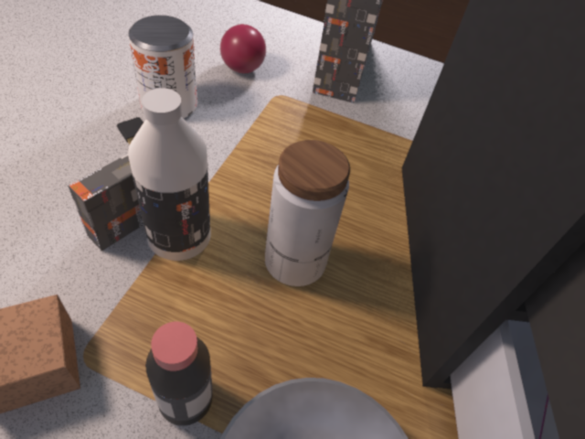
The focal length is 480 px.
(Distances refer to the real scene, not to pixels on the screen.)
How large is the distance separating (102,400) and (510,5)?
1.481ft

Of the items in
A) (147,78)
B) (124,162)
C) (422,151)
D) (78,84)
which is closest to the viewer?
(124,162)

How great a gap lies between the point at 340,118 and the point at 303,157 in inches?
11.42

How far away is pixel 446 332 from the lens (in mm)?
402

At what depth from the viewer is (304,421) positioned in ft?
1.330

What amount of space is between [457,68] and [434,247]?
0.171 meters

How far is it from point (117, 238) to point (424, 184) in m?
0.329

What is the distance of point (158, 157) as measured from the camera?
39.4cm

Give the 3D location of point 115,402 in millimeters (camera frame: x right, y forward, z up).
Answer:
(-150, 406, -155)

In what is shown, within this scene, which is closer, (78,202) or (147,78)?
(78,202)

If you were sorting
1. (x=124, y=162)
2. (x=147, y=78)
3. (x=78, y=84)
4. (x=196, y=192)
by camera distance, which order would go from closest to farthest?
(x=196, y=192)
(x=124, y=162)
(x=147, y=78)
(x=78, y=84)

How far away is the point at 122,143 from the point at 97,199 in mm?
171

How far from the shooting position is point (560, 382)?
28.0 centimetres

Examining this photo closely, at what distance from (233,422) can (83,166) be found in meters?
0.352

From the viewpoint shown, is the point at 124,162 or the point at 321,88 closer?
the point at 124,162

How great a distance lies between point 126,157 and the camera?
0.471 metres

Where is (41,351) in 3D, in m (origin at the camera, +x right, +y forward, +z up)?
(-0.197, 0.376, -0.103)

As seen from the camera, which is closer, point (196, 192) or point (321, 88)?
point (196, 192)

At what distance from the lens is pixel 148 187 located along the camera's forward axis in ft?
1.357

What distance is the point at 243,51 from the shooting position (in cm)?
65.8

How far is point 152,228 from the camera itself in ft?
1.517

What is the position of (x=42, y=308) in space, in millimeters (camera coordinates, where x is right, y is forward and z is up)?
(-207, 398, -74)

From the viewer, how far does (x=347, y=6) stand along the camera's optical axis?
1.929 ft
